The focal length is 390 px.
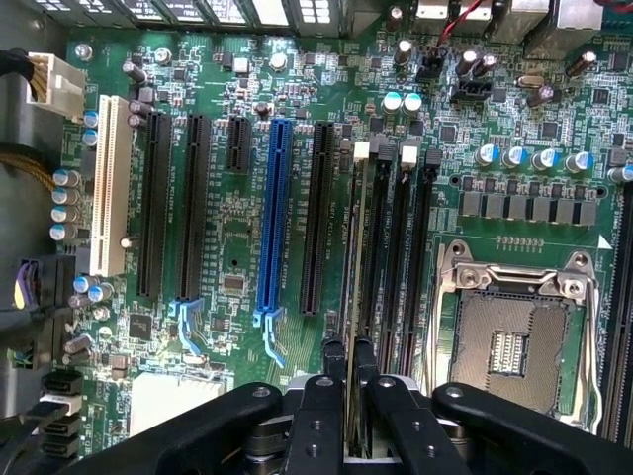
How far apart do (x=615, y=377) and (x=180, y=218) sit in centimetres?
21.9

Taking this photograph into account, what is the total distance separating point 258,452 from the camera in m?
0.096

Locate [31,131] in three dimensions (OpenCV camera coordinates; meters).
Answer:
(-0.138, -0.054, 0.187)

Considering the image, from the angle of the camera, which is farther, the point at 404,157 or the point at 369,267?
the point at 369,267

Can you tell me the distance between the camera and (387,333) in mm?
185

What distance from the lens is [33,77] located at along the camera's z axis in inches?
6.29

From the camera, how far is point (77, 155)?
0.197 m

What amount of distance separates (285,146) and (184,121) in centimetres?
5.5

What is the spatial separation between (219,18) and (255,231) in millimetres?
100

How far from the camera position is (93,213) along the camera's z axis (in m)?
0.182

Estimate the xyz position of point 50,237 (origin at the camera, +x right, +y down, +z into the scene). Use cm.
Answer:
(-13.6, -0.2, 19.9)

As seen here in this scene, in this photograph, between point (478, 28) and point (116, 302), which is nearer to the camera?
point (478, 28)

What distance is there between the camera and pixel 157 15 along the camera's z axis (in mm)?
180

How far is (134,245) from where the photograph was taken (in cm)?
19.0

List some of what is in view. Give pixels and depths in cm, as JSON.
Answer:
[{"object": "open CPU socket", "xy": [509, 336], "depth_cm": 18.2}, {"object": "ram", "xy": [356, 248], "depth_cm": 18.4}]

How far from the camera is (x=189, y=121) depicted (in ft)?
0.604

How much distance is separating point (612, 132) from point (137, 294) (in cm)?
23.5
